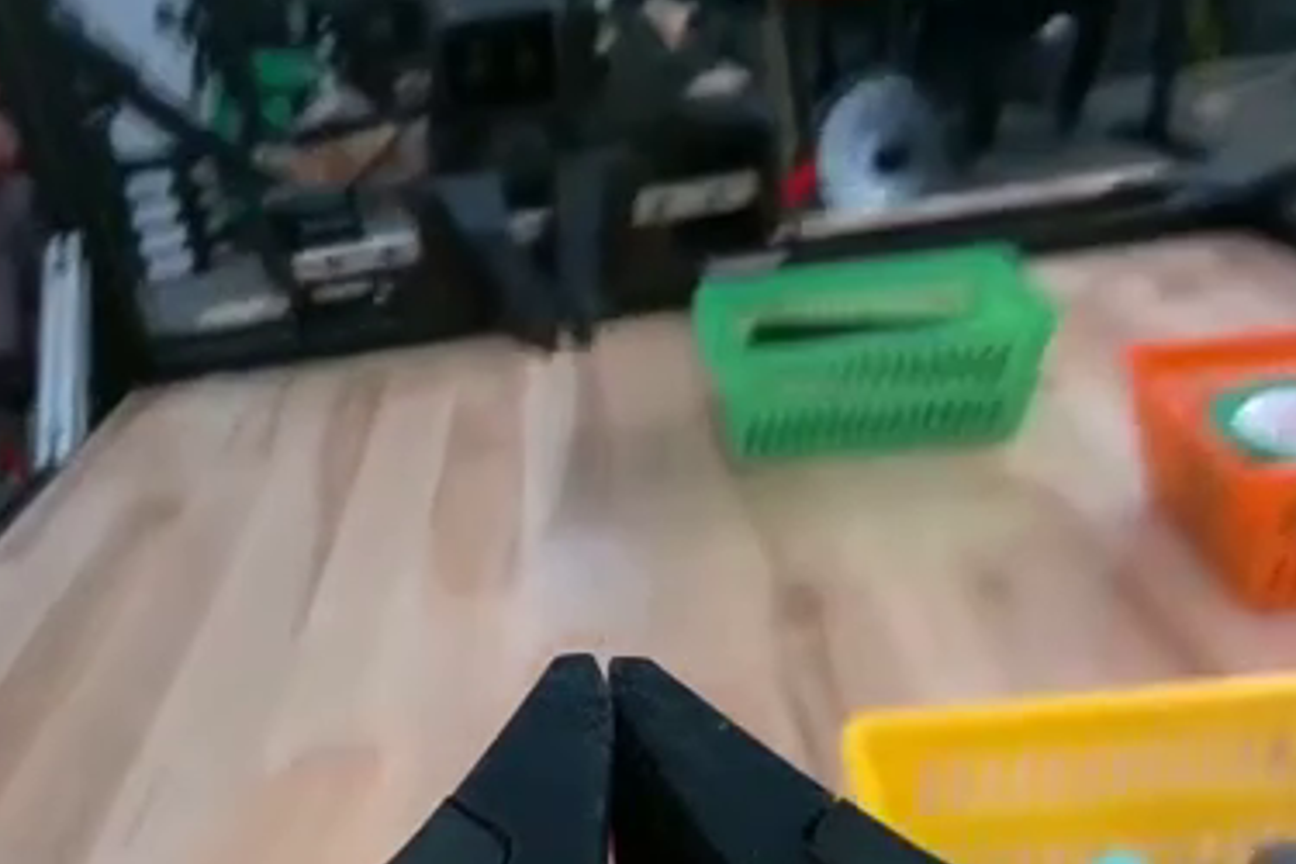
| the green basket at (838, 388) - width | 13.8 centimetres |
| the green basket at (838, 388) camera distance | 48.8 centimetres |
